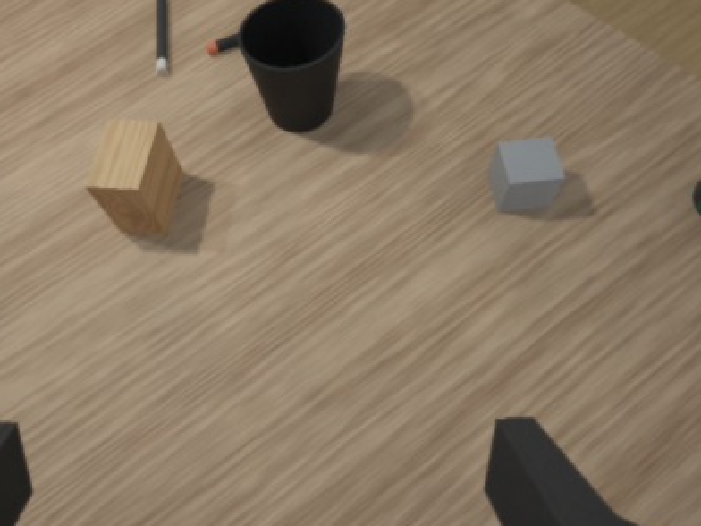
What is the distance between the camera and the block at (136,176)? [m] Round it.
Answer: 0.36 meters.
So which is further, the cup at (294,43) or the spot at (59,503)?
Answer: It would be the cup at (294,43).
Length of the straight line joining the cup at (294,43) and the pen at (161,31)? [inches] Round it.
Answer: approx 6 inches
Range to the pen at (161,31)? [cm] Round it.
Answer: 51 centimeters from the camera.
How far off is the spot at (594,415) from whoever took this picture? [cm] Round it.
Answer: It's roughly 36 centimeters from the lens.
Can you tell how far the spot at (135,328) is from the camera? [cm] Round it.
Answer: The camera is 38 centimeters from the spot at (135,328).
